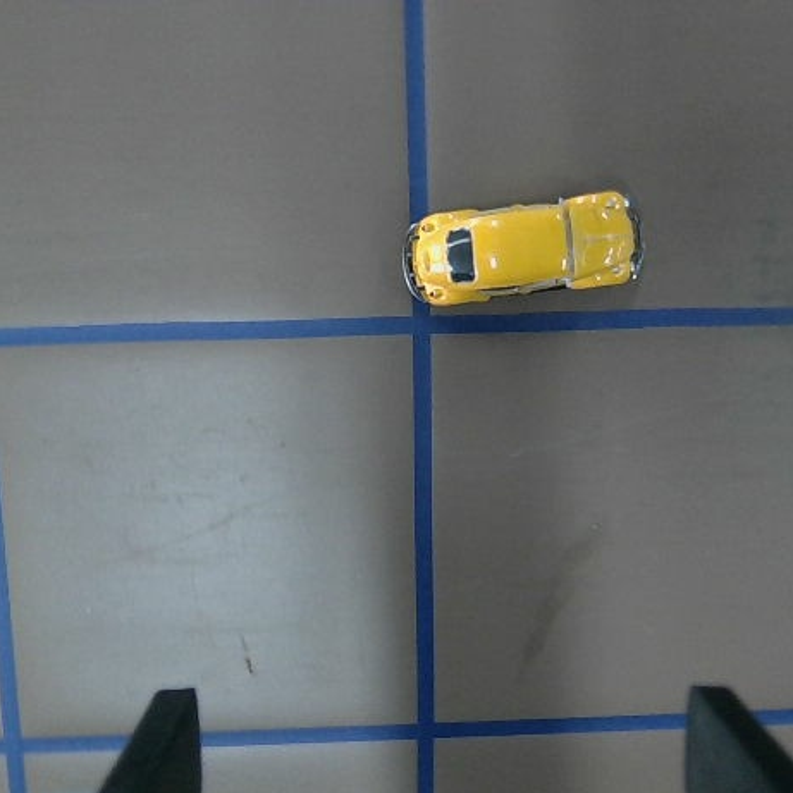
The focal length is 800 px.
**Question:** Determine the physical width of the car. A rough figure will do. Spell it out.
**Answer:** Four centimetres

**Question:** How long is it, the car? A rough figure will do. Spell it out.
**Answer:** Thirteen centimetres

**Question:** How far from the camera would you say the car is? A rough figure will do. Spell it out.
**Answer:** Forty centimetres

